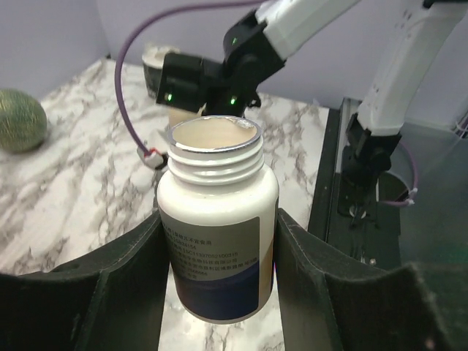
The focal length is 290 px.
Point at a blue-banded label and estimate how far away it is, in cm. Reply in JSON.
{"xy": [215, 262], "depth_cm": 10.7}
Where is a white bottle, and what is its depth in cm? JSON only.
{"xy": [218, 190], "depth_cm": 9.9}
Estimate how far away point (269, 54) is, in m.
0.34
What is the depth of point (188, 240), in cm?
10.5
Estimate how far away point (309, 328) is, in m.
0.07
